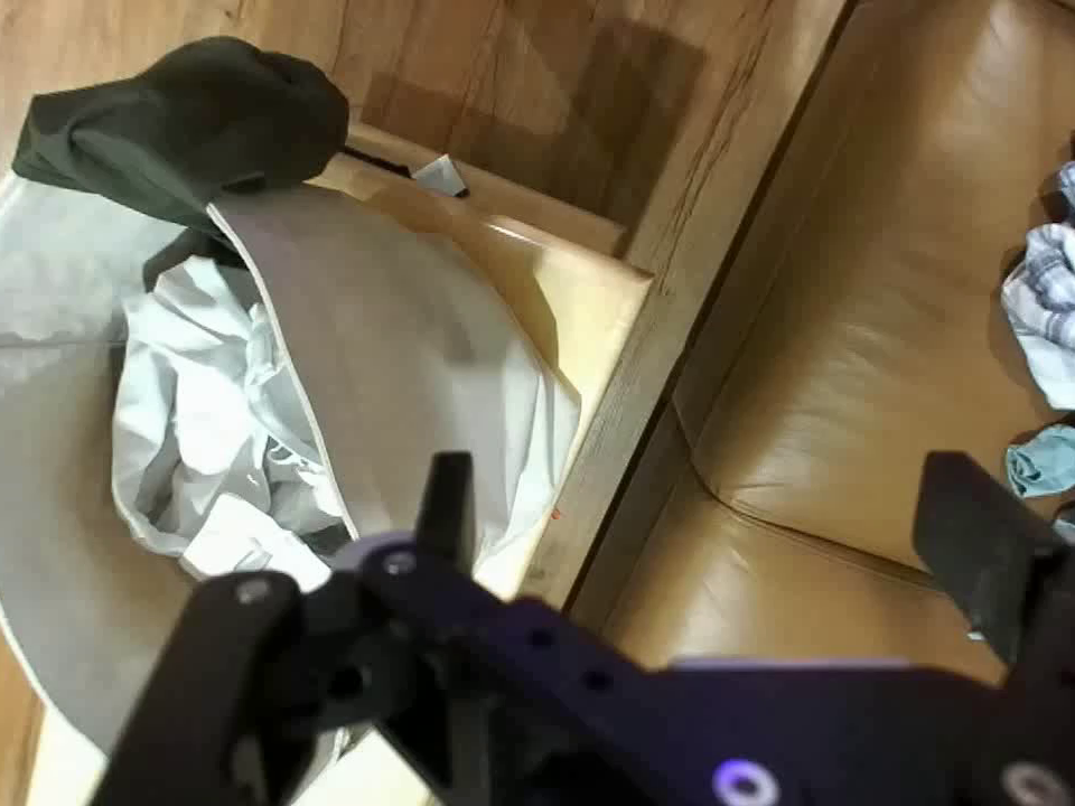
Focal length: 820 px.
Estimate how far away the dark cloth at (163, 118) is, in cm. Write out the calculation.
Real span ≈ 18.1 cm
Opposite edges: (68, 89), (325, 168)
Span in pixels = sqrt((325 - 68)^2 + (168 - 89)^2) = 269 px
Depth = focal length * real span / span in pixels = 820 * 18.1 / 269 = 55.2 cm
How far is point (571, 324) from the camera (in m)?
0.857
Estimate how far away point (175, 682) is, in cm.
9.1
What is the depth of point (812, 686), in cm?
9.4
